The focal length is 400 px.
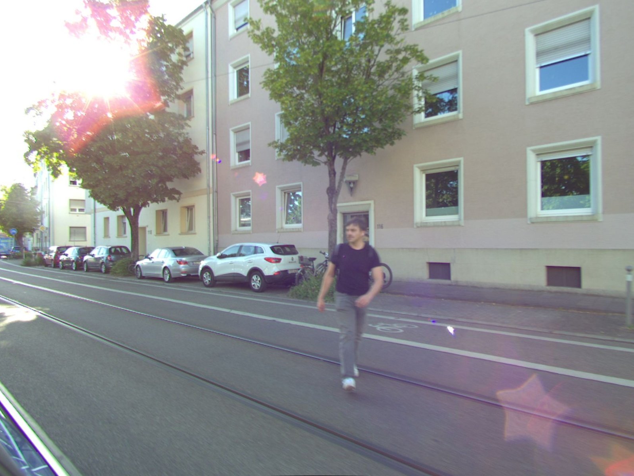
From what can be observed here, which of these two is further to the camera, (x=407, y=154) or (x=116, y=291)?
(x=116, y=291)

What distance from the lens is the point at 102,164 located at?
19.7 meters

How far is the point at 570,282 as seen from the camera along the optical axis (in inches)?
395

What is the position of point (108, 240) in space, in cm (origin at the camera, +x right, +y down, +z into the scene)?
(-1573, 22, 3006)

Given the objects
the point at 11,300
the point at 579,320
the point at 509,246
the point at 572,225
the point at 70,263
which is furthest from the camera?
the point at 70,263

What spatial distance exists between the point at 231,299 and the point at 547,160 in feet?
31.7

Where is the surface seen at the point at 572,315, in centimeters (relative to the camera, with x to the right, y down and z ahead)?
(526, 156, 810)

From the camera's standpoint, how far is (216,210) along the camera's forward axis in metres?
20.4

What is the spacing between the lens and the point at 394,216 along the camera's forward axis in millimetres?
13339

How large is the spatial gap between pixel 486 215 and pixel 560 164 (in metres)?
2.18

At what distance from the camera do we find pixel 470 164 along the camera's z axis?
11.6 m

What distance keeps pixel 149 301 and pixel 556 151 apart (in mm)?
11635

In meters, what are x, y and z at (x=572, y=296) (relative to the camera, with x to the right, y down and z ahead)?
(6.37, 1.40, 9.79)

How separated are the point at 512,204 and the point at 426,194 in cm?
275

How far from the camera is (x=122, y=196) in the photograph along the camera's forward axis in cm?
1765

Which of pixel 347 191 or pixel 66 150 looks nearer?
pixel 347 191

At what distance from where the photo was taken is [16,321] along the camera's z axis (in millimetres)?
8130

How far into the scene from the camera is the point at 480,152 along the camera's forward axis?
1139 centimetres

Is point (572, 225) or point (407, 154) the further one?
point (407, 154)

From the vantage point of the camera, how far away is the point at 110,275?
2339cm

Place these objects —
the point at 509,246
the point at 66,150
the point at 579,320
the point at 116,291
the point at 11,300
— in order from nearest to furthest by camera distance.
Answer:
1. the point at 579,320
2. the point at 509,246
3. the point at 11,300
4. the point at 116,291
5. the point at 66,150

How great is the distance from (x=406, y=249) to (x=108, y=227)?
2651 cm

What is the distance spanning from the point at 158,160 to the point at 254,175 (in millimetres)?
4502
